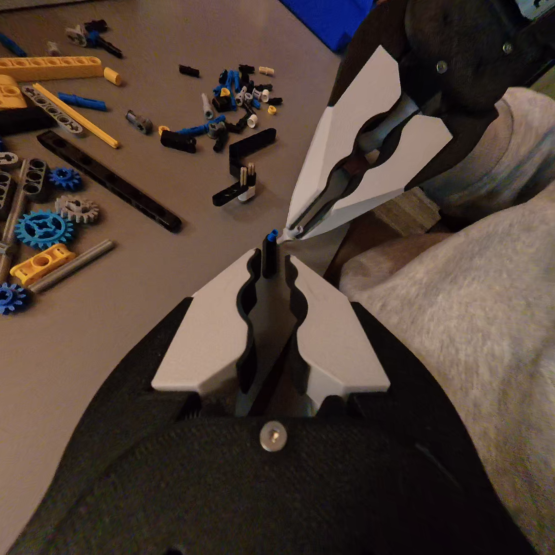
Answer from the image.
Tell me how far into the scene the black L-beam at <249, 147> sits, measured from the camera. 189 millimetres.
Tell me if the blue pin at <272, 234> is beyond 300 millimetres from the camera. No.
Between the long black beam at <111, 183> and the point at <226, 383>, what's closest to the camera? The point at <226, 383>.
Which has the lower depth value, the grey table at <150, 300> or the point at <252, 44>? The grey table at <150, 300>.
